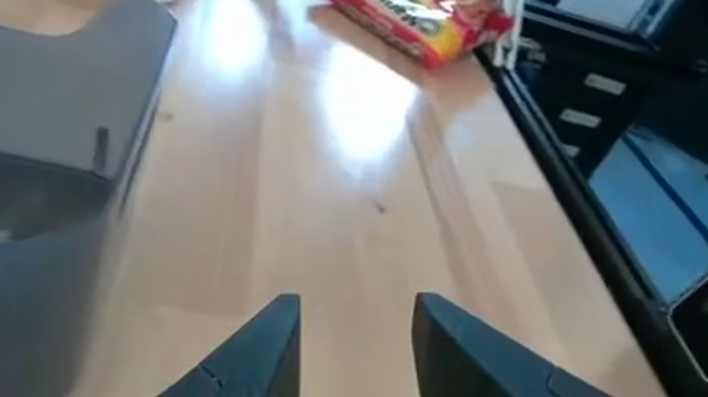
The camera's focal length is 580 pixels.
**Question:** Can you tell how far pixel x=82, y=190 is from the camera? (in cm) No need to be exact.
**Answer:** 23 centimeters or so.

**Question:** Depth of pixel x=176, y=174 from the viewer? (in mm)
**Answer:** Depth: 262 millimeters.

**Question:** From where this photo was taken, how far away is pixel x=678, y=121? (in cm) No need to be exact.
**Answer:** About 274 centimeters from the camera.

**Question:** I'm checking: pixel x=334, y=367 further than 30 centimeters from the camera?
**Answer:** Nope

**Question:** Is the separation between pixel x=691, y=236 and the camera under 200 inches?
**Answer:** Yep

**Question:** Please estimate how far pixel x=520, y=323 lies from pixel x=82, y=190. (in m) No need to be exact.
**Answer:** Around 0.20 meters, point to point.

